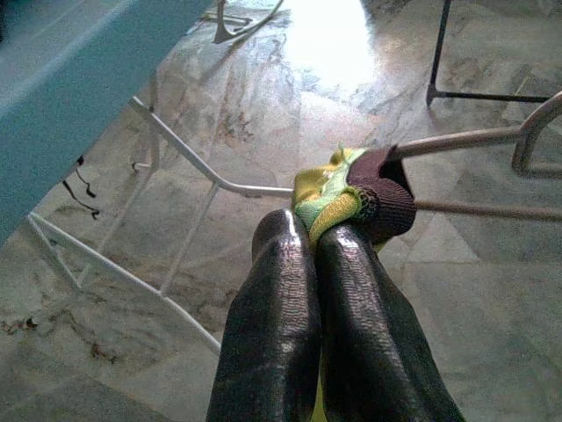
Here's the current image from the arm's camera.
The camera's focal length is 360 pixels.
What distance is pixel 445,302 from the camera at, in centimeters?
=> 79.9 cm
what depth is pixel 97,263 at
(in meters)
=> 0.657 m
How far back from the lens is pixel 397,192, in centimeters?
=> 8.9 cm
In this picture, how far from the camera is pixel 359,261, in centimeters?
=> 6.9 cm
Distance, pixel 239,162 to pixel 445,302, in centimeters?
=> 70.3 cm
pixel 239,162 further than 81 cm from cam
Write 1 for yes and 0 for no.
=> 1
